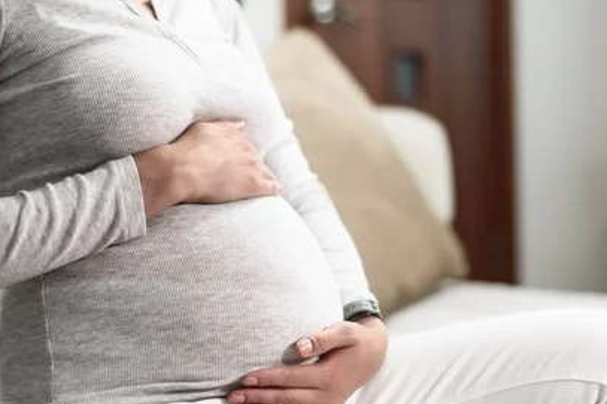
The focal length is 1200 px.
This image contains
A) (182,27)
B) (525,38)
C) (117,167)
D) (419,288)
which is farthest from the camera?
(525,38)

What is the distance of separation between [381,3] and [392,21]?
7 centimetres

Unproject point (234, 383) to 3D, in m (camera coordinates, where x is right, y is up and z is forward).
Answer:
(-0.06, -0.16, 1.09)

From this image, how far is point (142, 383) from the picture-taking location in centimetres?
106

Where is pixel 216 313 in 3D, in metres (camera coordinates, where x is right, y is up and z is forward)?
(-0.08, -0.10, 1.07)

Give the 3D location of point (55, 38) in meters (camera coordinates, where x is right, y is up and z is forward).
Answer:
(-0.22, 0.15, 1.08)

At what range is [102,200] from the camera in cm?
104

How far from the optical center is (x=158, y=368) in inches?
41.8

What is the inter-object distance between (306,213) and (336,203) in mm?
644

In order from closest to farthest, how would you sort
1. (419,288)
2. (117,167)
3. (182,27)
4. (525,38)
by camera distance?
(117,167) < (182,27) < (419,288) < (525,38)

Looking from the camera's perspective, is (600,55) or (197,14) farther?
(600,55)

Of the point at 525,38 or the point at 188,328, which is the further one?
the point at 525,38

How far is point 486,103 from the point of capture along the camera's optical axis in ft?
11.9

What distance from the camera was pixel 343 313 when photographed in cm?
126

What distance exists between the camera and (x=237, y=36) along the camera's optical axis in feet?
4.55

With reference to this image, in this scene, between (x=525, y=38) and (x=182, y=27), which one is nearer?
(x=182, y=27)

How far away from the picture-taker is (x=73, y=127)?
3.52 feet

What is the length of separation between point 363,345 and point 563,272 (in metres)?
2.76

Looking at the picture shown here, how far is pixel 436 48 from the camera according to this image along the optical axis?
3.37 metres

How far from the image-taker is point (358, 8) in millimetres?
3090

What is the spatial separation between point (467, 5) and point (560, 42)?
0.40m

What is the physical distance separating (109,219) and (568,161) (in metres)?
2.95

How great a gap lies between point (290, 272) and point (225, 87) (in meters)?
0.21
